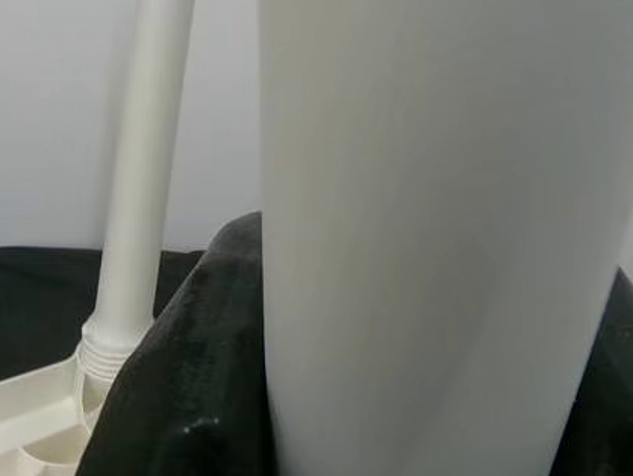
- Estimate the camera's range to the point at (474, 352). I need it in inches. Roughly is fine. Just the number.
= 2
- How much distance separates the camera from the point at (473, 410) in inches? Roughly is fine. Just the number.
= 2
- What is the depth value of the point at (324, 332) in inches? Roughly is fine. Just the number.
= 2
- Depth of the point at (400, 449) from the viewer in inches? Roughly is fine. Just the number.
= 2
- Is the gap between the camera and the point at (249, 337) smaller than 1 inch? (yes/no)
= No
- Tell me the distance from the viewpoint to the point at (620, 396). I need it in inches. Roughly is fine. Just the number.
= 2
- Quick sanity check: the point at (185, 319) more than 4 inches out from the camera? (yes/no)
= No
- How far do you reckon the point at (620, 396) is from the point at (324, 332) in inches? Roughly is fine. Just the number.
= 1
